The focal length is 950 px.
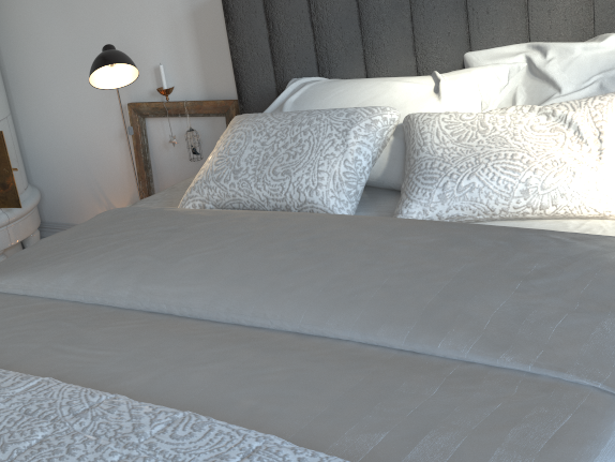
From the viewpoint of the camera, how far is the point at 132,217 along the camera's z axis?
7.79 ft

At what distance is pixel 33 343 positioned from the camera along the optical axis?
1.74 m

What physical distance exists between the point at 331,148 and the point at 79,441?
1.20 meters

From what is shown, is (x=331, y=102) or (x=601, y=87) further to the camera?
(x=331, y=102)

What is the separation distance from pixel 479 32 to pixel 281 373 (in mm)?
1478

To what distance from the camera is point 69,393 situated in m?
1.41

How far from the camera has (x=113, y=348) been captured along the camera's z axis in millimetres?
1664

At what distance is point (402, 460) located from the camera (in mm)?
1252

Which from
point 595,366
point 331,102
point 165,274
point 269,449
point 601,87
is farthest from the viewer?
point 331,102

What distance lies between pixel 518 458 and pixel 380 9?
1.81 meters

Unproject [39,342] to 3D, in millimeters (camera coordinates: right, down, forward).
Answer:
(-504, 209, 1743)

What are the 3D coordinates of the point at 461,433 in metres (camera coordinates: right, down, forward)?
(0.21, 0.27, 1.30)

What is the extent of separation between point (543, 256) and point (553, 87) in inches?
31.5

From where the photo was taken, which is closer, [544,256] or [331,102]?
[544,256]

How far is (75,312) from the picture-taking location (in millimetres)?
1893

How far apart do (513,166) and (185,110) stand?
5.61ft

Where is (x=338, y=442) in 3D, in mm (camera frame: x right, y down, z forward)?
(41, 289, 1302)

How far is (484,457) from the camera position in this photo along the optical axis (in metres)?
1.25

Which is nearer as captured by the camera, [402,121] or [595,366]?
[595,366]

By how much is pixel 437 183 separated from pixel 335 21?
97 cm

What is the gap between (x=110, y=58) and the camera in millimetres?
2819

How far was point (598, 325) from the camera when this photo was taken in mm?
1520

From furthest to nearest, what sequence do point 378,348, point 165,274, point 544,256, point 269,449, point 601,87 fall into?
1. point 601,87
2. point 165,274
3. point 544,256
4. point 378,348
5. point 269,449
